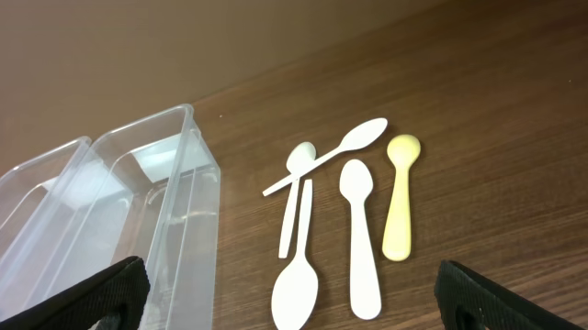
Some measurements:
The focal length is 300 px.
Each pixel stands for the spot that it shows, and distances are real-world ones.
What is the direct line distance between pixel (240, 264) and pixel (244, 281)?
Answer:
2.0 cm
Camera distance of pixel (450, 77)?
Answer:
39.9 cm
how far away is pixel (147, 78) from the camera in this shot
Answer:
56.0 cm
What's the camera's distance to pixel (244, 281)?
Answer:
26.9 cm
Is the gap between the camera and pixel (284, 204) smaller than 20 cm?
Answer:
no
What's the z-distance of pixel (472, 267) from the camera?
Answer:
22.0 cm
